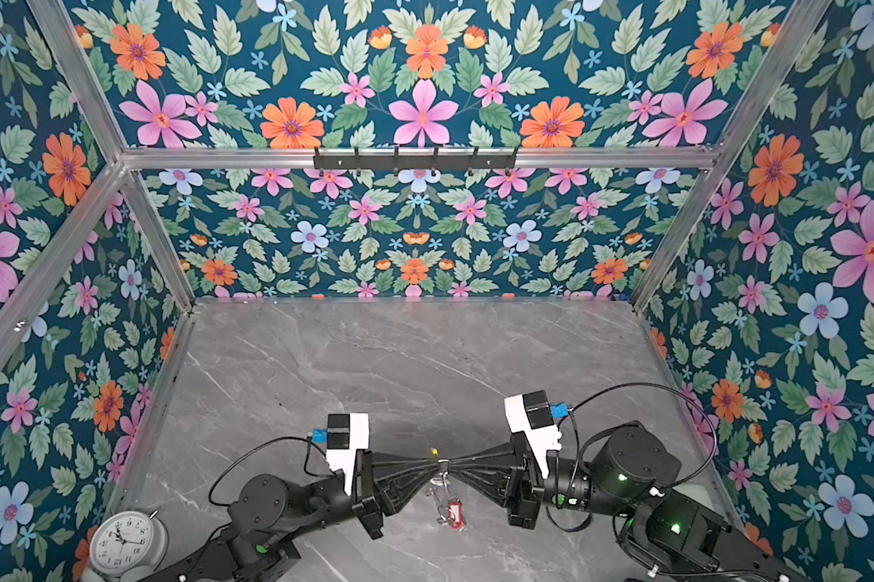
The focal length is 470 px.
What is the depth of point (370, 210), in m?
1.065
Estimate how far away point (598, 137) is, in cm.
93.7
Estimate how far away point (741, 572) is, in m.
0.466
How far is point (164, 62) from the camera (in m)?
0.820
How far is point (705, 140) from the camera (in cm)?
94.2
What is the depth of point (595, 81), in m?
0.850
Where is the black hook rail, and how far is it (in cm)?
(437, 161), 93.3 cm
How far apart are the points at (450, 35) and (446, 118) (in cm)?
14.0
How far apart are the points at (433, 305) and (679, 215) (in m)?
0.593
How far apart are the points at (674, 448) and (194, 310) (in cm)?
117.2
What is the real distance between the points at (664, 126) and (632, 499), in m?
0.775
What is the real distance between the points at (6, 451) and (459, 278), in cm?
96.8
